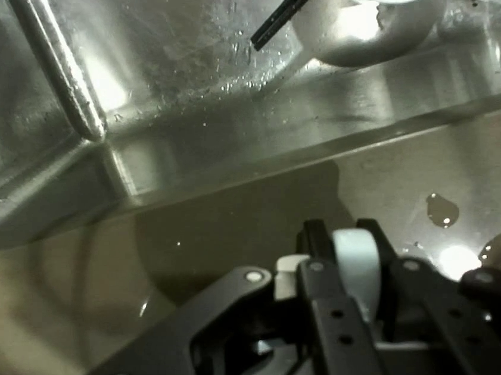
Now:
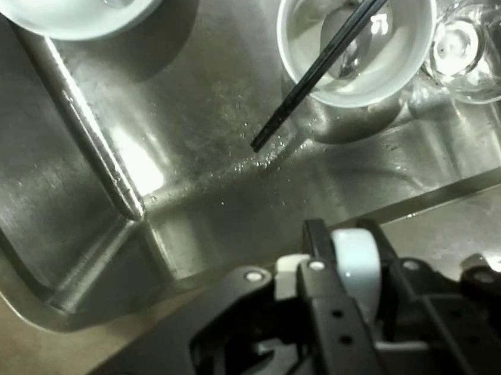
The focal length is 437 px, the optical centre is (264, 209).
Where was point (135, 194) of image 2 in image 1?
[96, 109]
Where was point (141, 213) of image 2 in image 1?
[101, 134]
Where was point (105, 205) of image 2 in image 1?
[58, 118]
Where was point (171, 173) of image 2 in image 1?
[143, 87]
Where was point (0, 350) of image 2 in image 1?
out of view
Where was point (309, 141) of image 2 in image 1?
[315, 61]
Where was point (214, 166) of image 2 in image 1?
[196, 82]
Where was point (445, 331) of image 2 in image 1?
on the gripper
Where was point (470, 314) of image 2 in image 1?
on the gripper
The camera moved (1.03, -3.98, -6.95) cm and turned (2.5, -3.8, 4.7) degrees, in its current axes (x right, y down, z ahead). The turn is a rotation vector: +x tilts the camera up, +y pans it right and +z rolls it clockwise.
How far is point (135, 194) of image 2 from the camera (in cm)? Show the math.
Match in image 1: (96, 109)
Lens distortion: small
Without the rotation = (96, 109) rotated by (-2.5, 3.8, -4.7) degrees = (123, 143)
Parallax in y = 143 - 194 = -51 px
Pixels from centre = 143 - 209 = -66 px
Depth = (focal length * move down - pixels from centre * move ahead) / parallax = (437 * (-3.98) - (-66) * (-6.95)) / (-51) = (-1739.26 - 458.7) / (-51) = -2197.96 / (-51) = 43.1 cm
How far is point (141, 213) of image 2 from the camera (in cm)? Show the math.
Match in image 1: (101, 134)
Lens distortion: small
Without the rotation = (101, 134) rotated by (-2.5, 3.8, -4.7) degrees = (129, 167)
Parallax in y = 167 - 213 = -46 px
Pixels from centre = 167 - 209 = -42 px
Depth = (focal length * move down - pixels from centre * move ahead) / parallax = (437 * (-3.98) - (-42) * (-6.95)) / (-46) = (-1739.26 - 291.9) / (-46) = -2031.16 / (-46) = 44.2 cm
